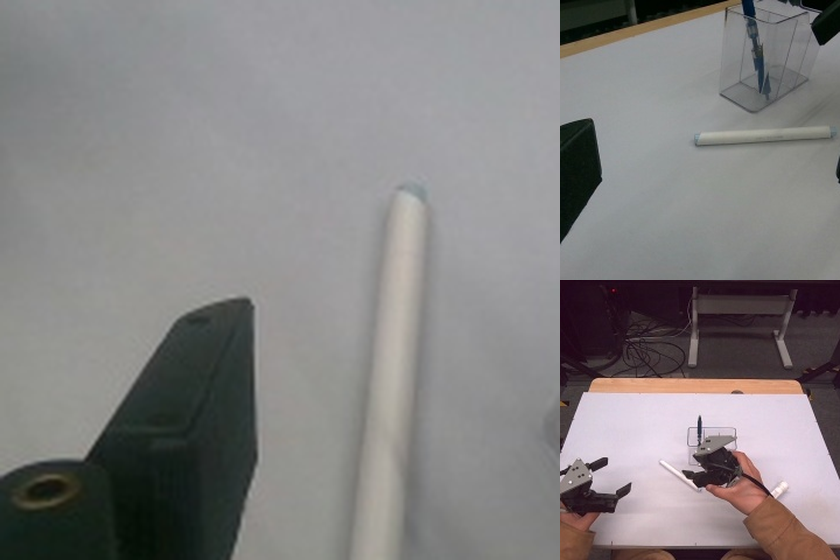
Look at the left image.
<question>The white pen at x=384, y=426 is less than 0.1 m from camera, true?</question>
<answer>No</answer>
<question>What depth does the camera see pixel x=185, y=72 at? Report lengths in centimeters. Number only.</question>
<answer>28.2</answer>
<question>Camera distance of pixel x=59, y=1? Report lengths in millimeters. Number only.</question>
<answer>307</answer>
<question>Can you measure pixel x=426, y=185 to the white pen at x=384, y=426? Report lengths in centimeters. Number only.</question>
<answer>9.0</answer>
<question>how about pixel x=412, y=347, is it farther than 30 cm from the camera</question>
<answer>No</answer>
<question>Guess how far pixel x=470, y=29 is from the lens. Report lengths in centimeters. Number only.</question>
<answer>28.9</answer>
